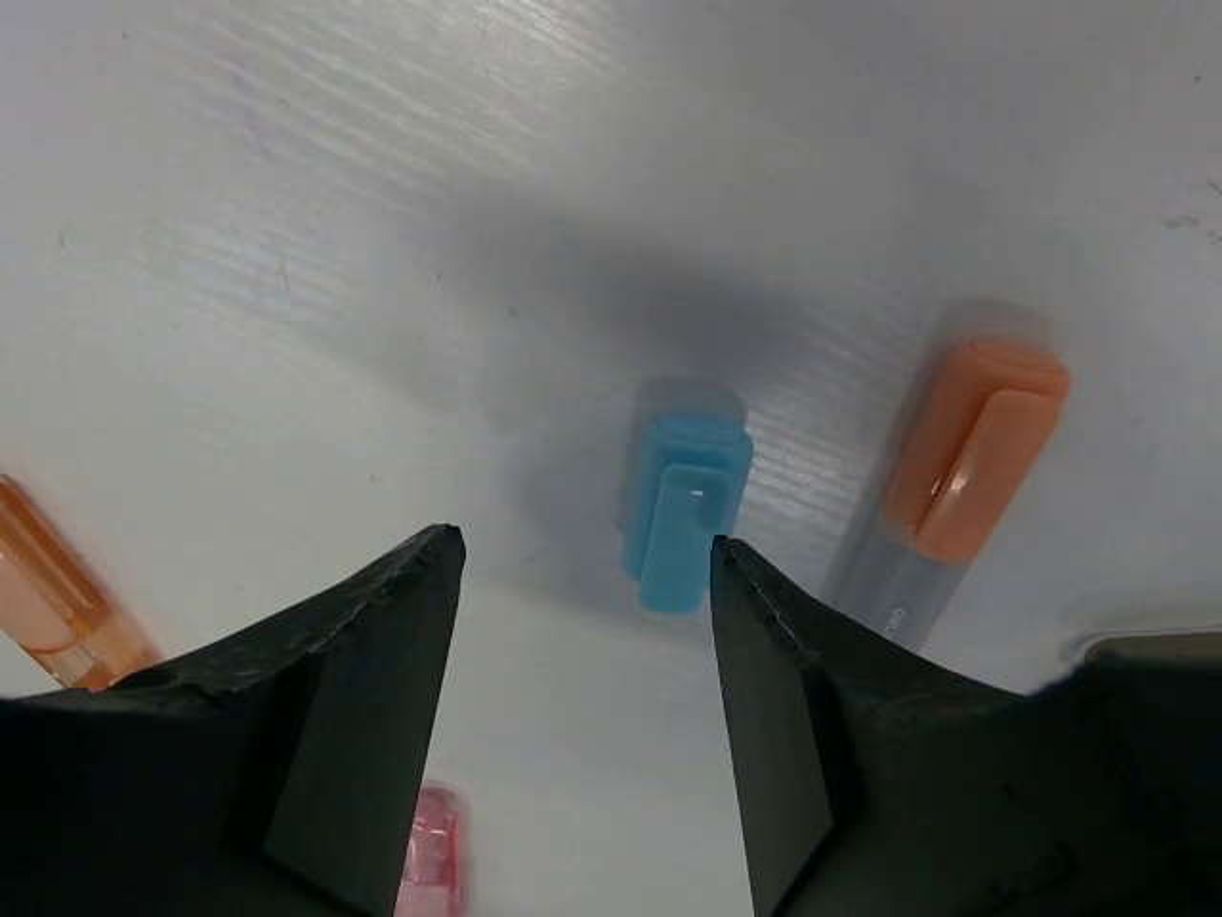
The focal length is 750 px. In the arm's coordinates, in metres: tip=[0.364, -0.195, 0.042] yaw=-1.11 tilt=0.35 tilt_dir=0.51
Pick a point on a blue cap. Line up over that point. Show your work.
Blue cap: pixel (694, 457)
Going straight down, the gripper lands at: (587, 474)
Gap right in the image ≈ 0.022 m
Gap up in the image ≈ 0.013 m
Image right, in the arm's axes = (cos(yaw), sin(yaw)) = (cos(-1.11), sin(-1.11)) = (0.445, -0.896)
Image up, in the arm's axes = (-sin(yaw), cos(yaw)) = (0.896, 0.445)
Move = gap right * image right + gap up * image up = 0.022 * (0.445, -0.896) + 0.013 * (0.896, 0.445) = (0.021, -0.014) m
New position = tip + move = (0.364, -0.195) + (0.021, -0.014) = (0.385, -0.209) m
Length of the move = sqrt(0.021^2 + (-0.014)^2) = 0.025 m
Lined up before the move (within 0.02 m)? 0.025 >= 0.02, so no
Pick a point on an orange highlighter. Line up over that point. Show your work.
Orange highlighter: pixel (990, 415)
Going straight down, the gripper lands at: (587, 474)
Gap right in the image ≈ 0.078 m
Gap up in the image ≈ 0.026 m
Image right, in the arm's axes = (cos(yaw), sin(yaw)) = (cos(-1.11), sin(-1.11)) = (0.445, -0.896)
Image up, in the arm's axes = (-sin(yaw), cos(yaw)) = (0.896, 0.445)
Move = gap right * image right + gap up * image up = 0.078 * (0.445, -0.896) + 0.026 * (0.896, 0.445) = (0.058, -0.058) m
New position = tip + move = (0.364, -0.195) + (0.058, -0.058) = (0.422, -0.253) m
Length of the move = sqrt(0.058^2 + (-0.058)^2) = 0.082 m
Lined up before the move (within 0.02 m)? 0.082 >= 0.02, so no
